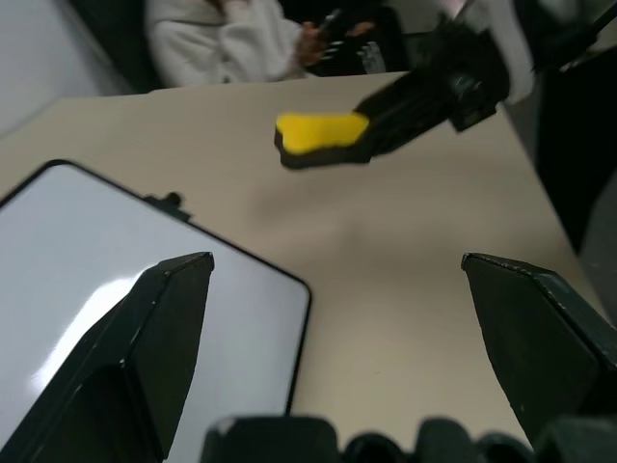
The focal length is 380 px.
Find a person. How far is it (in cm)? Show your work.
Pixel: (232, 40)
Edge pixels: (148, 43), (313, 43)
Size in the image = 313 − 148 = 165 px
Real size ≈ 36.3 cm
Distance = focal length × real size / size in the image = 380 × 36.3 / 165 = 83.6 cm
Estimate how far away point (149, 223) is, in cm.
25.4
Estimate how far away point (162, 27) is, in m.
0.798
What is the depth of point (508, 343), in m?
0.082
